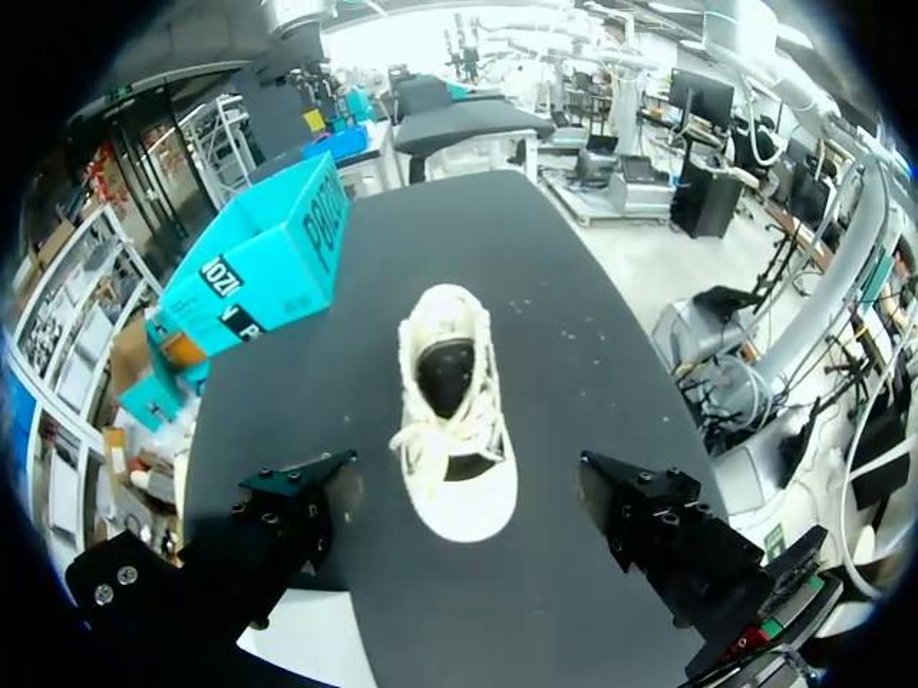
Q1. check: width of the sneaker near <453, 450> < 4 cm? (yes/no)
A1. No.

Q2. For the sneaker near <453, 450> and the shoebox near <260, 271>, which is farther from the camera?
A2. The shoebox.

